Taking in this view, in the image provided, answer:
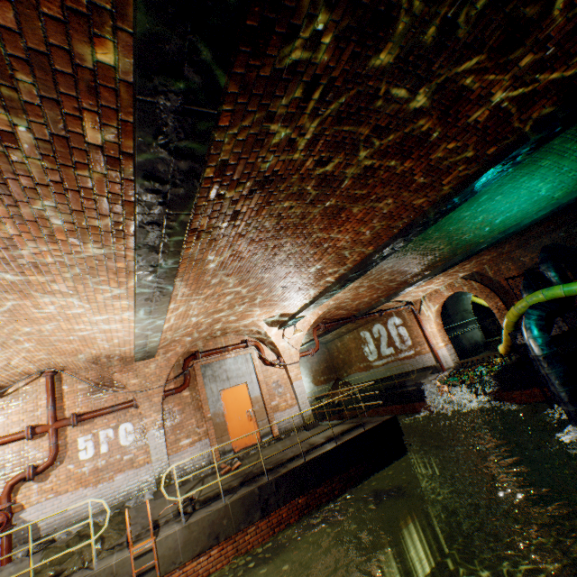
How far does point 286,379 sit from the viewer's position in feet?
38.9

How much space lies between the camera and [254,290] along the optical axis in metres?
7.73

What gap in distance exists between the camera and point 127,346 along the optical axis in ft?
25.3

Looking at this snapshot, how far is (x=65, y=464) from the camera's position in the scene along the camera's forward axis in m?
8.02

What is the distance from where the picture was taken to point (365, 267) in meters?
7.29

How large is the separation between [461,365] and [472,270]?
5.25 metres

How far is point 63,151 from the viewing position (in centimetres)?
242

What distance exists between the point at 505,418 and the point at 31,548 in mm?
15225

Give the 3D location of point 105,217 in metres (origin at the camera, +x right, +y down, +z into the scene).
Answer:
(-2.03, -0.78, 3.19)

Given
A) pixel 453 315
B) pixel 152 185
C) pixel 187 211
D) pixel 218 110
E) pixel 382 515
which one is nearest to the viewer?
pixel 218 110

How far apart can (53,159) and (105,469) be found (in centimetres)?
922

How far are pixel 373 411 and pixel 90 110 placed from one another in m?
19.6

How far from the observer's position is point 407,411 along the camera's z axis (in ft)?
52.4

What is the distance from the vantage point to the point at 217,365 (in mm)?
10820

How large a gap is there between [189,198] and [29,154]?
4.27 ft

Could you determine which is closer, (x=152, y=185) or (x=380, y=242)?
(x=152, y=185)

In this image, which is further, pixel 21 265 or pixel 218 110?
pixel 21 265

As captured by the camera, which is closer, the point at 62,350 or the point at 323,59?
the point at 323,59

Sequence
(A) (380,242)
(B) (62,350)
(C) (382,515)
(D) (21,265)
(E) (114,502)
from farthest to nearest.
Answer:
(C) (382,515)
(E) (114,502)
(B) (62,350)
(A) (380,242)
(D) (21,265)

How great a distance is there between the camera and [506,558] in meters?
9.27

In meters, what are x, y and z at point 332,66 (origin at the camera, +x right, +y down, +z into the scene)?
(0.39, -2.00, 2.60)

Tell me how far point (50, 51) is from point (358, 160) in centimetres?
340

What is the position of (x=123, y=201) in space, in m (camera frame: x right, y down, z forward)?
(-1.72, -0.91, 3.00)
